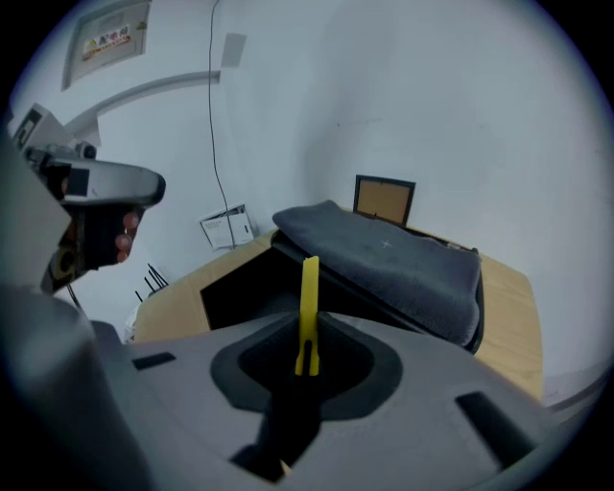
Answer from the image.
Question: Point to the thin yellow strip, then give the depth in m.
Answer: (310, 297), 0.114 metres

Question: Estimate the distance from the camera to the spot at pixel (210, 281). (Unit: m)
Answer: 0.247 metres.

